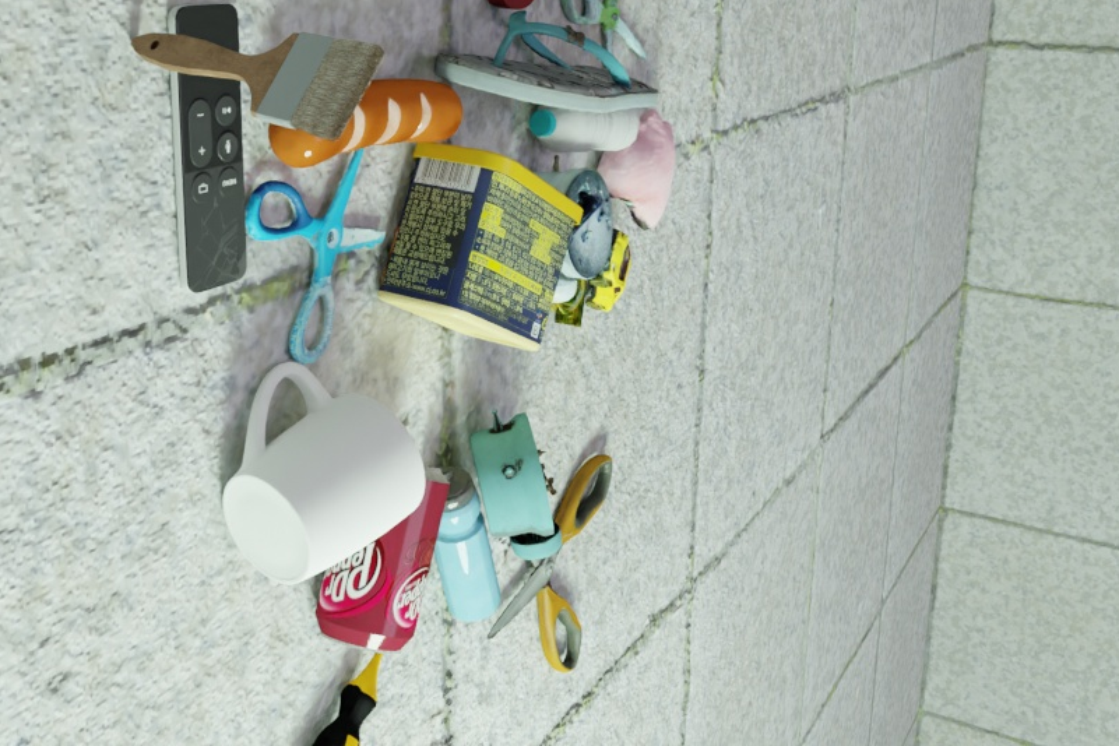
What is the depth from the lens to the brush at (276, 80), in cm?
57.0
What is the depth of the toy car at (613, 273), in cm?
105.3
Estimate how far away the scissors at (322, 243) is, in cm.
74.2
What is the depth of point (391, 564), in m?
0.769
